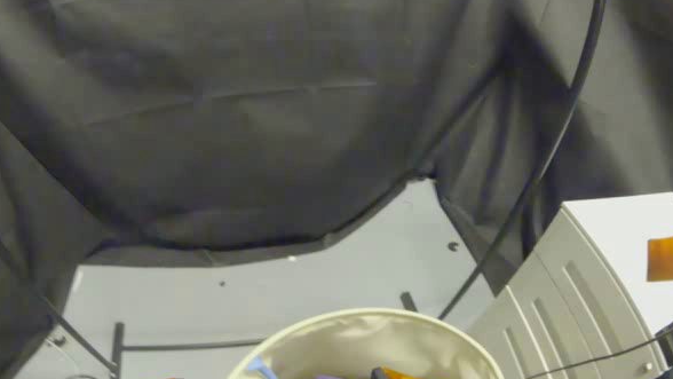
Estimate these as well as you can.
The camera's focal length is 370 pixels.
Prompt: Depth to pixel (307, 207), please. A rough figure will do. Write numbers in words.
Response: One hundred twelve centimetres.

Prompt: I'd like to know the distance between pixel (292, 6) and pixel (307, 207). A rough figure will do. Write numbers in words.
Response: Sixty-six centimetres.

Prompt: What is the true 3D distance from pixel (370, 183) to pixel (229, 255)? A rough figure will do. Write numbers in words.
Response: Fifty-two centimetres.

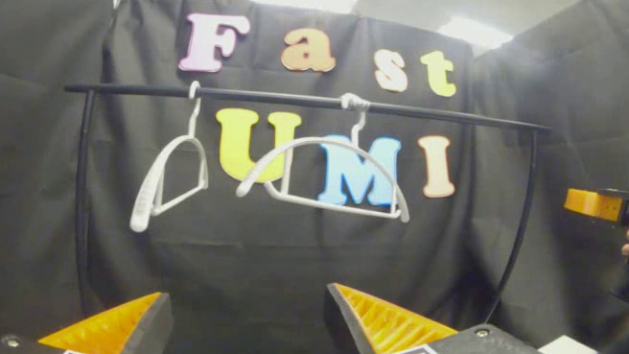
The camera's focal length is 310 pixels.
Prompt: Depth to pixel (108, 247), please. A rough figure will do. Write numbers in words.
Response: Ninety centimetres.

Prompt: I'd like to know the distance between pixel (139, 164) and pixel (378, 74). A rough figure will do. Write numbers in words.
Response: One hundred ten centimetres.

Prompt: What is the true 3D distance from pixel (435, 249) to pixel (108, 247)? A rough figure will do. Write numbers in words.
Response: One hundred thirty-five centimetres.

